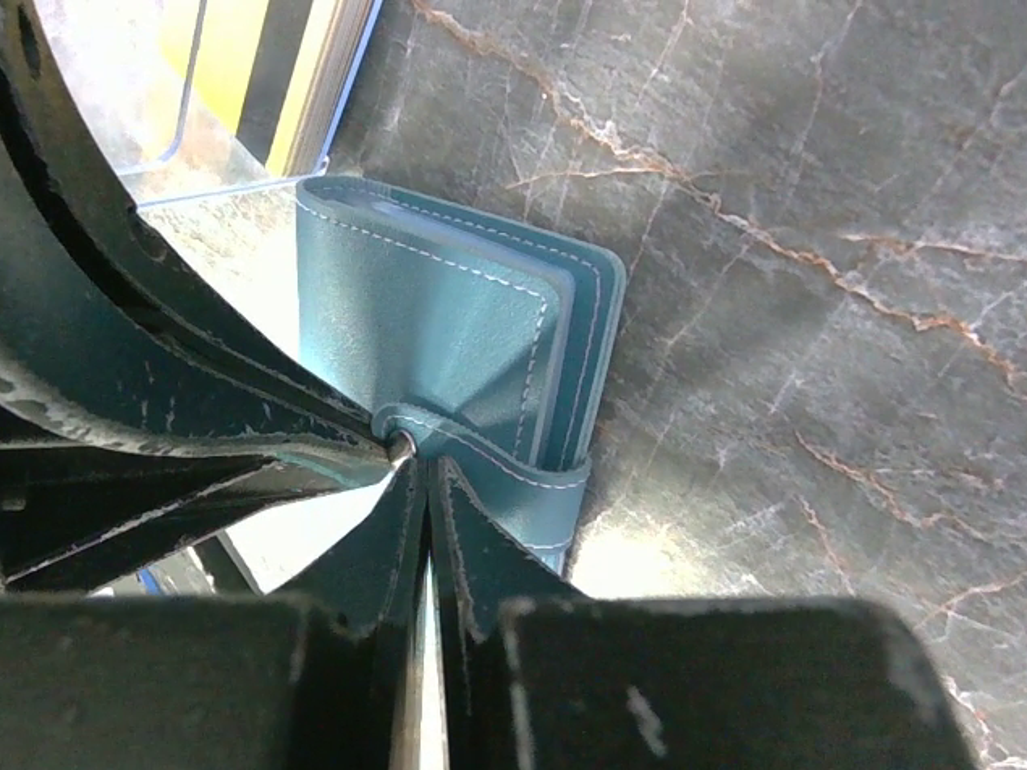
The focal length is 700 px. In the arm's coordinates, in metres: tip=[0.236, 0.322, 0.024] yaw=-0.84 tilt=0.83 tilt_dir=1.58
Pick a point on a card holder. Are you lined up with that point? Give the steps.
Card holder: pixel (461, 306)
Going straight down, the gripper lands at: (485, 440)
Offset right in the picture ≈ 0.006 m, after correcting for the viewing angle (in raw pixels, the point is left of the landing spot)
Offset up in the picture ≈ 0.037 m
Picture right, in the arm's axes = (cos(yaw), sin(yaw)) = (cos(-0.84), sin(-0.84)) = (0.667, -0.745)
Picture up, in the arm's axes = (-sin(yaw), cos(yaw)) = (0.745, 0.667)
Move = offset right * picture right + offset up * picture up = 0.006 * (0.667, -0.745) + 0.037 * (0.745, 0.667) = (0.032, 0.020) m
Target = tip + move = (0.236, 0.322) + (0.032, 0.020) = (0.268, 0.342) m
Distance to move = sqrt(0.032^2 + 0.020^2) = 0.038 m
Lined up (within 0.02 m)? 0.038 >= 0.02, so no
